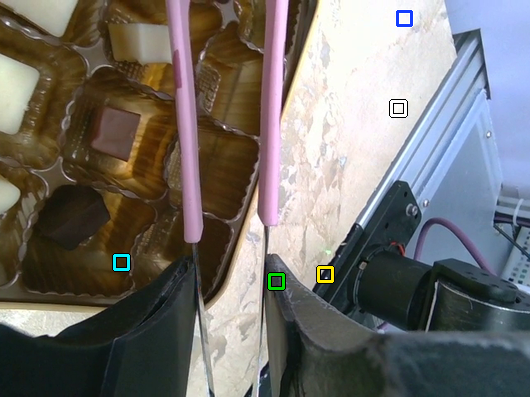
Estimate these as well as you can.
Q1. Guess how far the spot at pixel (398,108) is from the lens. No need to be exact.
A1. 35 cm

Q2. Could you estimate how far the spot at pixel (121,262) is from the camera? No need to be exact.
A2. 16 cm

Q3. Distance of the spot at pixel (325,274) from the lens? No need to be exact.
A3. 33 cm

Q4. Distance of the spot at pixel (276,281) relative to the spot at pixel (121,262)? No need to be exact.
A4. 8 cm

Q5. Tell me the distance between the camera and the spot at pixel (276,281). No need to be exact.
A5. 11 cm

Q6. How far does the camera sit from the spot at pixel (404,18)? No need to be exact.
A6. 33 cm

